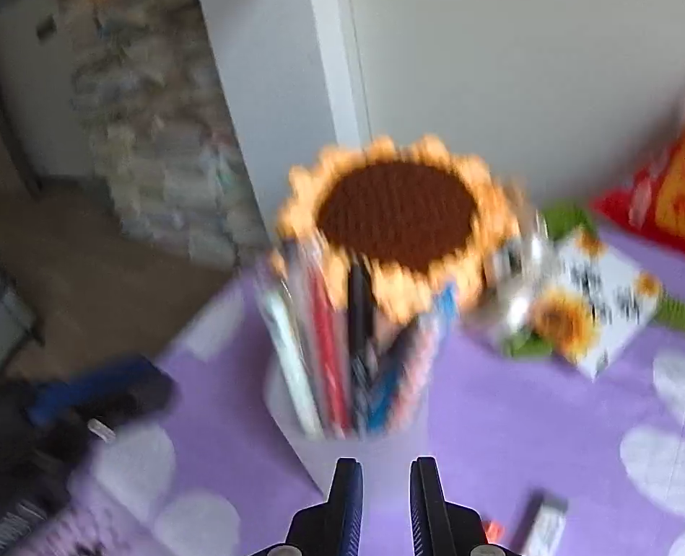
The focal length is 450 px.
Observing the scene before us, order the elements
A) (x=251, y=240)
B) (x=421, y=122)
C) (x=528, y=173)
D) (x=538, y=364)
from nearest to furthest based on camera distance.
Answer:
(x=538, y=364), (x=528, y=173), (x=421, y=122), (x=251, y=240)

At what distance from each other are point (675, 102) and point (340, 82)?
47.3cm

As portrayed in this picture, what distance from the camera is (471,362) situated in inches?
11.54

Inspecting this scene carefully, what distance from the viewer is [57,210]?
2.147 m

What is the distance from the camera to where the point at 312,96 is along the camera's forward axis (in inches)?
25.65

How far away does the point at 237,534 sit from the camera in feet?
0.749

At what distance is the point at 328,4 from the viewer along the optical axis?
0.566 metres

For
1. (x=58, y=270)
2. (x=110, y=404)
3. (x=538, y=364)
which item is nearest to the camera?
(x=110, y=404)

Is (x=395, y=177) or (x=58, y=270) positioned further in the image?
(x=58, y=270)

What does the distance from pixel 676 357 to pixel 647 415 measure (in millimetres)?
63

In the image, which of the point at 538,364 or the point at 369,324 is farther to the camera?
the point at 538,364

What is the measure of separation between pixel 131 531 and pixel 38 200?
2.987 metres

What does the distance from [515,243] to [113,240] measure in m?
1.726

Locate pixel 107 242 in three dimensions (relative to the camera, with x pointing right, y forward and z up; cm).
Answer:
(-96.4, 165.5, 17.9)

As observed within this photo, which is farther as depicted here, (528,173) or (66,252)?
(66,252)

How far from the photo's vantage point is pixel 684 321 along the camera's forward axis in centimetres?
26.1

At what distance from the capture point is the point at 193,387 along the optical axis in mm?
323

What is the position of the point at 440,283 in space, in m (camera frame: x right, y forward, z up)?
(0.070, 0.314, -0.003)

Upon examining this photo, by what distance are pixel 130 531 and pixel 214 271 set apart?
1130 mm

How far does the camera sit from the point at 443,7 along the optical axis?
20.09 inches

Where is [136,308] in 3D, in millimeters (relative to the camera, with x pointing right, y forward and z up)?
(-642, 1278, -72)

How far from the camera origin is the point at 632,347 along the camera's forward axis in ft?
0.894

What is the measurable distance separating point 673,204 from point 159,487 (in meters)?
0.530
